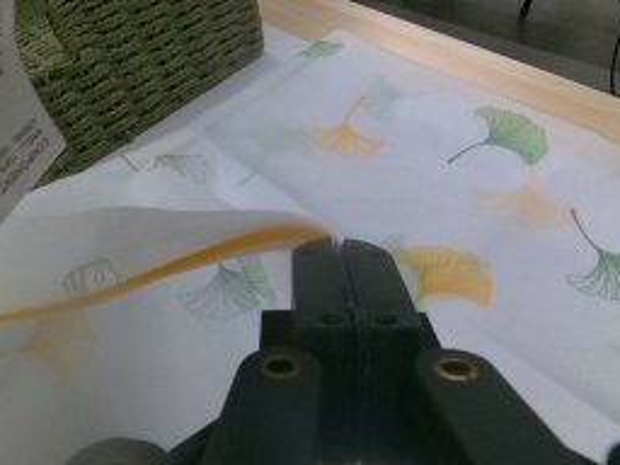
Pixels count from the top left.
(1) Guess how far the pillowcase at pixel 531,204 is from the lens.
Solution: Its depth is about 0.299 m.
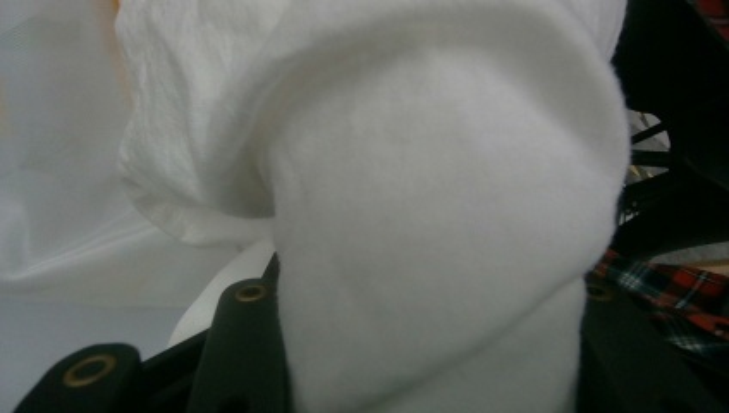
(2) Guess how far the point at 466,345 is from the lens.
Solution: Its depth is about 0.056 m.
